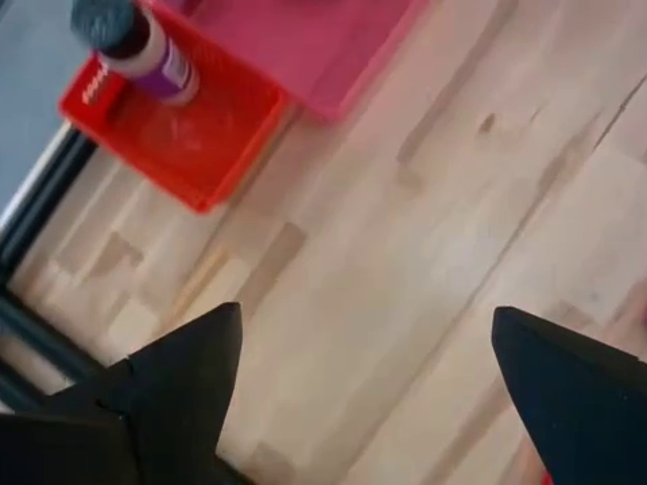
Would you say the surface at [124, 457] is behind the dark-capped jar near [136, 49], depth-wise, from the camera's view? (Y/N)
N
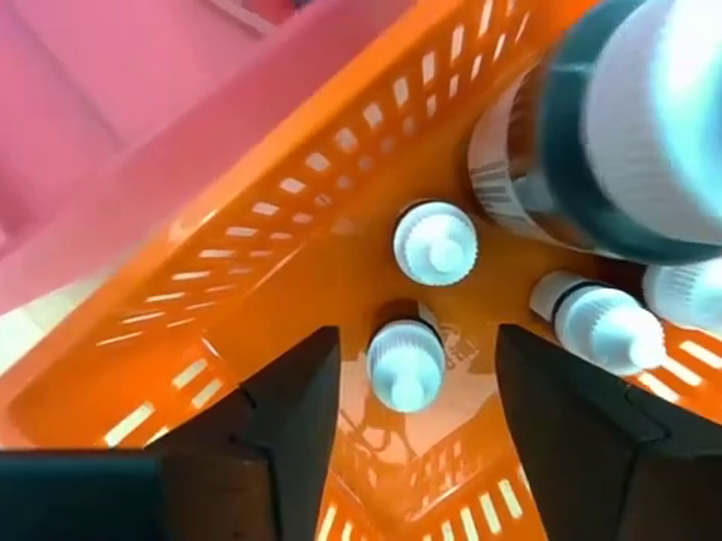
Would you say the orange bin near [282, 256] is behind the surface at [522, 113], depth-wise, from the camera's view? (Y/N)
Y
